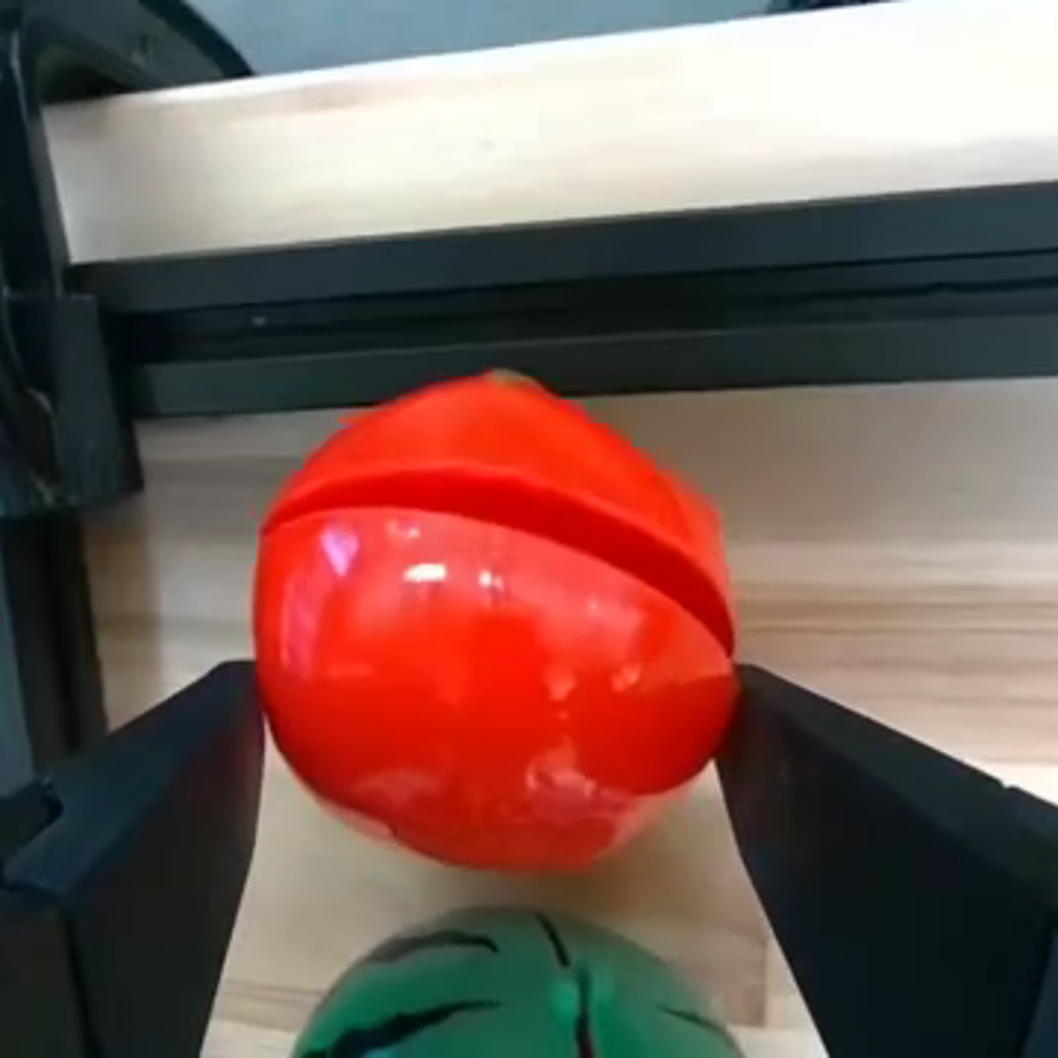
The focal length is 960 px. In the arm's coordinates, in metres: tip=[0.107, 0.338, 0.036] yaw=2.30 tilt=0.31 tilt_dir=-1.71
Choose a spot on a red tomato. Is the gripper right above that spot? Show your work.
Red tomato: at (492, 615)
Where the gripper would land: (492, 705)
Offset right in the picture ≈ 0.002 m
Offset up in the picture ≈ 0.014 m
Picture right, in the arm's axes = (cos(yaw), sin(yaw)) = (cos(2.30), sin(2.30)) = (-0.666, 0.746)
Picture up, in the arm's axes = (-sin(yaw), cos(yaw)) = (-0.746, -0.666)
Move = offset right * picture right + offset up * picture up = 0.002 * (-0.666, 0.746) + 0.014 * (-0.746, -0.666) = (-0.012, -0.008) m
Target = tip + move = (0.107, 0.338) + (-0.012, -0.008) = (0.095, 0.330) m
Length of the move = sqrt((-0.012)^2 + (-0.008)^2) = 0.014 m
Lined up (within 0.02 m)? 0.014 < 0.02, so yes
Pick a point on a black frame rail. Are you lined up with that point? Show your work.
Black frame rail: at (636, 280)
Where the gripper would land: (492, 705)
Offset right in the picture ≈ 0.016 m
Offset up in the picture ≈ 0.049 m
Picture right, in the arm's axes = (cos(yaw), sin(yaw)) = (cos(2.30), sin(2.30)) = (-0.666, 0.746)
Picture up, in the arm's axes = (-sin(yaw), cos(yaw)) = (-0.746, -0.666)
Move = offset right * picture right + offset up * picture up = 0.016 * (-0.666, 0.746) + 0.049 * (-0.746, -0.666) = (-0.047, -0.021) m
Target = tip + move = (0.107, 0.338) + (-0.047, -0.021) = (0.060, 0.317) m
Length of the move = sqrt((-0.047)^2 + (-0.021)^2) = 0.051 m
Lined up (within 0.02 m)? 0.051 >= 0.02, so no
